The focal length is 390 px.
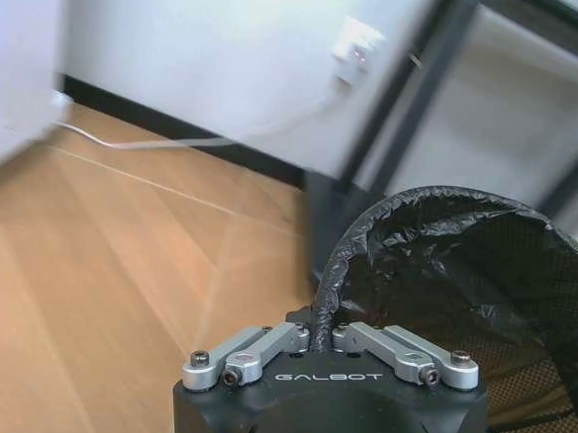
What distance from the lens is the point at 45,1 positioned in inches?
23.97

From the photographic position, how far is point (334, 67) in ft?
3.041

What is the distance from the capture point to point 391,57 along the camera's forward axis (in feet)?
2.991

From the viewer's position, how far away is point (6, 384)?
1.384ft

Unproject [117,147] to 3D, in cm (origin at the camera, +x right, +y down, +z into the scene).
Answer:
(-39.2, -15.7, 90.1)

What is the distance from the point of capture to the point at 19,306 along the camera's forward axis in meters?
0.499

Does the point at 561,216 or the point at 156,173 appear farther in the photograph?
the point at 561,216

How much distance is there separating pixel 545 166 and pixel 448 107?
33.3 centimetres

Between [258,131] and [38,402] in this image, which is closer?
[38,402]

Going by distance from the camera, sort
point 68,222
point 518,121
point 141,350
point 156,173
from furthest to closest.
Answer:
1. point 518,121
2. point 156,173
3. point 68,222
4. point 141,350

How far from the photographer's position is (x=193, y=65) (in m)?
0.942

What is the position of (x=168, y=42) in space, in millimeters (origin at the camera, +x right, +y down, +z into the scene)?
(-278, -405, 918)

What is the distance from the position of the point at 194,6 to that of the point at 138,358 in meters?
0.750

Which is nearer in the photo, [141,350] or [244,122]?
[141,350]

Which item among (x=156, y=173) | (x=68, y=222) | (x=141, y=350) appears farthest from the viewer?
(x=156, y=173)

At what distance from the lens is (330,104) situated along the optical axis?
974 mm

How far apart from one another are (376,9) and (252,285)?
65.4 centimetres

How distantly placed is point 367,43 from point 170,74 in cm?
47.2

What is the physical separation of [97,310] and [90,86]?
668mm

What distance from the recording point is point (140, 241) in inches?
26.93

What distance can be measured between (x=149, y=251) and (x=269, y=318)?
0.236 metres

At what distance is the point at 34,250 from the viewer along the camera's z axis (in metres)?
0.580

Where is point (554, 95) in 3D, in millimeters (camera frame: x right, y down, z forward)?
(648, -295, 937)
